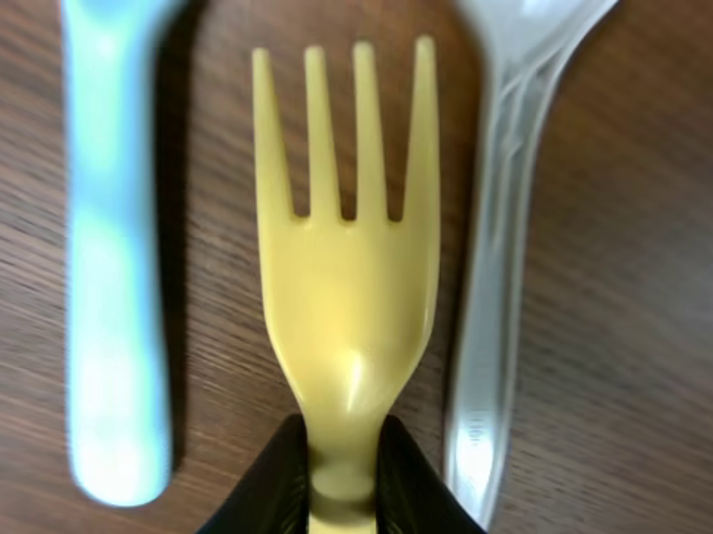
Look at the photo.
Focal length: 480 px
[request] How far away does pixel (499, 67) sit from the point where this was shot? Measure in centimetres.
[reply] About 7.8 cm.
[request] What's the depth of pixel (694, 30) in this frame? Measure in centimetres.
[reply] About 7.6 cm.
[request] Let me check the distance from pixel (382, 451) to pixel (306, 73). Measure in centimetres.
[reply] About 6.3 cm.
